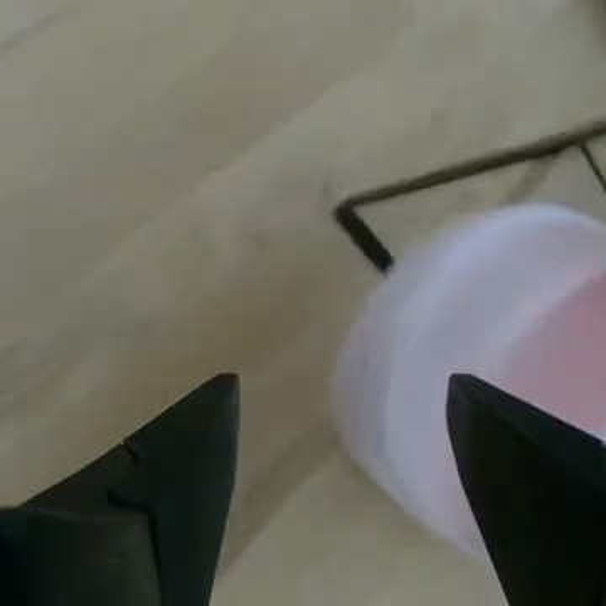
Looking at this frame, how far are the fingertips from the slide @ (566, 371)? In inches, please. Digits only. 2.5
